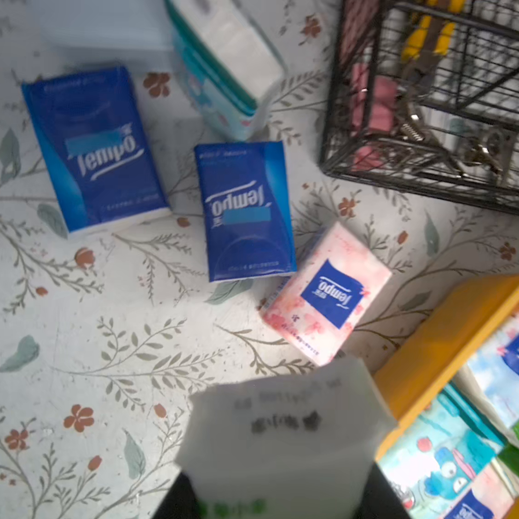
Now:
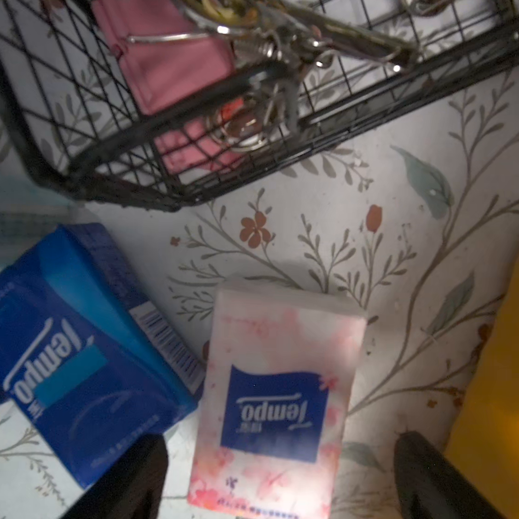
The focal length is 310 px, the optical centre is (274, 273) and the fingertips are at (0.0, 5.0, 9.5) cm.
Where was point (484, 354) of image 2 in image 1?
[422, 328]
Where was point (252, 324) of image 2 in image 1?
[346, 244]
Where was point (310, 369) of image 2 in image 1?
[360, 281]
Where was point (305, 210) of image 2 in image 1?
[374, 212]
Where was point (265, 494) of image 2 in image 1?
[308, 333]
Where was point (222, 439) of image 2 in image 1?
[302, 292]
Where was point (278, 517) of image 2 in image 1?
[308, 348]
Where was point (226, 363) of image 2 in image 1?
[325, 256]
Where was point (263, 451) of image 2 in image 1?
[319, 309]
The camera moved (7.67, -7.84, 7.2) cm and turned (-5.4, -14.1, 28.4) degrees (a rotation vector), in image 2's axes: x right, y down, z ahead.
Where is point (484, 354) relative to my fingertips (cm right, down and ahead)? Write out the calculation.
Same point in image 1: (422, 328)
Lens distortion: small
Without the rotation = (422, 328) rotated by (5.4, 14.1, -28.4) degrees = (530, 195)
Parallax in y = 195 - 354 = -159 px
Pixels from centre = 195 - 273 = -78 px
Depth = (focal length × move down - pixels from centre × move ahead) / parallax = (310 × (-7.84) - (-78) × 7.2) / (-159) = (-2430.4 - (-561.6)) / (-159) = -1868.8 / (-159) = 11.8 cm
Right of the camera ≈ 8.0 cm
Down from the camera ≈ 2.9 cm
From the fingertips = (right, down, depth) - fingertips = (8.0, 2.9, 11.8) - (0.0, 5.0, 9.5) = (8.0, -2.1, 2.3) cm
If I closed now, would that point be between the fingertips? no
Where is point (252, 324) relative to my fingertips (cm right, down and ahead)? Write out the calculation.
Same point in image 1: (346, 244)
Lens distortion: small
Without the rotation = (346, 244) rotated by (5.4, 14.1, -28.4) degrees = (399, 157)
Parallax in y = 157 - 324 = -167 px
Pixels from centre = 157 - 273 = -116 px
Depth = (focal length × move down - pixels from centre × move ahead) / parallax = (310 × (-7.84) - (-116) × 7.2) / (-167) = (-2430.4 - (-835.2)) / (-167) = -1595.2 / (-167) = 9.6 cm
Right of the camera = (x - centre x) × depth / focal length = (252 - 274) × 9.6 / 310 = -0.7 cm
Down from the camera = (y - centre y) × depth / focal length = (324 - 273) × 9.6 / 310 = 1.6 cm
From the fingertips = (right, down, depth) - fingertips = (-0.7, 1.6, 9.6) - (0.0, 5.0, 9.5) = (-0.7, -3.4, 0.1) cm
If I closed now, would that point be between the fingertips? no
